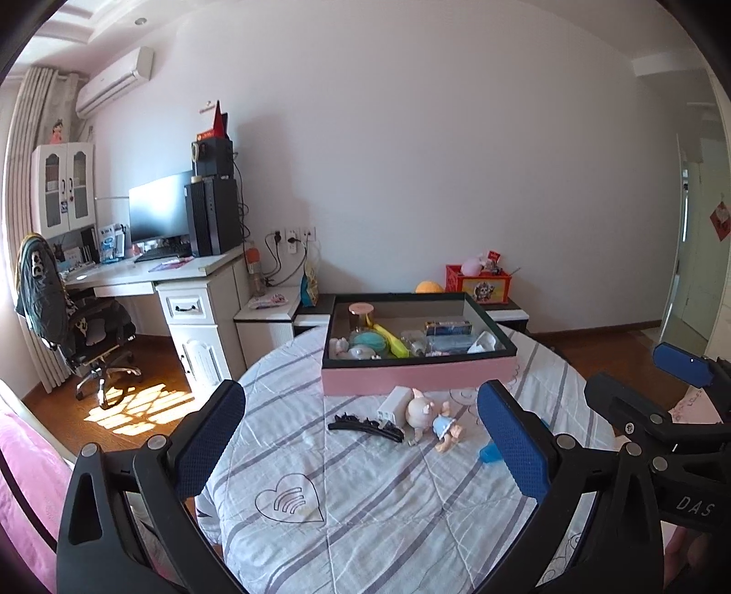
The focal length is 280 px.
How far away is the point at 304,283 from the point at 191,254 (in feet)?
2.109

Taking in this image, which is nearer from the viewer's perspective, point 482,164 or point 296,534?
point 296,534

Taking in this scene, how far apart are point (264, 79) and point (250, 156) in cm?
50.3

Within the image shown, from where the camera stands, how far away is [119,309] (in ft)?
4.270

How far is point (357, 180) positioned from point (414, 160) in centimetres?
33.1

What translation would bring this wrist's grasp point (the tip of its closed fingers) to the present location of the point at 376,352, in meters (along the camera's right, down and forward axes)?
(0.028, 0.050, 0.320)

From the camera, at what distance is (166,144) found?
1.299 meters

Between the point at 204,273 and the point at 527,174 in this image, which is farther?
the point at 527,174

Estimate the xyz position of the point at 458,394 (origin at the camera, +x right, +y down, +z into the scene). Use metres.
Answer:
(0.142, 0.134, 0.368)

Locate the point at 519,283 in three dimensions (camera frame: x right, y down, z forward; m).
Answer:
(1.048, -0.108, 1.626)

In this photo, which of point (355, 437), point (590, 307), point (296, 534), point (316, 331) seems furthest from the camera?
point (590, 307)

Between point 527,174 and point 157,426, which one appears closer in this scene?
point 157,426

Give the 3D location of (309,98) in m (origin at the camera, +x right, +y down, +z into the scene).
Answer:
(-0.275, -1.123, 1.254)

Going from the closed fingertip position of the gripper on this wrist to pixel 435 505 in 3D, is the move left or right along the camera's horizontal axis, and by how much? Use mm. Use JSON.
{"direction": "right", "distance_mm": 74}

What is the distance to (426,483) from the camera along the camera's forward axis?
239 mm

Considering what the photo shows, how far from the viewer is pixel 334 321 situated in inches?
20.37

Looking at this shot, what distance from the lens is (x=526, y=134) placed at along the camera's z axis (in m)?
1.285

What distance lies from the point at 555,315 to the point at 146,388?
9.387ft

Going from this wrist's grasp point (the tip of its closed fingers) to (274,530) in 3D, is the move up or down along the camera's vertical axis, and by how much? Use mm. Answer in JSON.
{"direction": "down", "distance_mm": 177}

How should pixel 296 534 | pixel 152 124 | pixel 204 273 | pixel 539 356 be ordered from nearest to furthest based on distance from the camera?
pixel 296 534
pixel 539 356
pixel 204 273
pixel 152 124

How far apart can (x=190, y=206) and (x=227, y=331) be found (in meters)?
0.629

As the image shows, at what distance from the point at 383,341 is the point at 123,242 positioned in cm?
207.8

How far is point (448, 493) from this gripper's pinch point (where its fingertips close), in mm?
204

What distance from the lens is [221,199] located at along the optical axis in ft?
3.926

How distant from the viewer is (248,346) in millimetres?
1343

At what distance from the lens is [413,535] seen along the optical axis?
182 millimetres

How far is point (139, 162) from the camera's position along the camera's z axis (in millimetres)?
1325
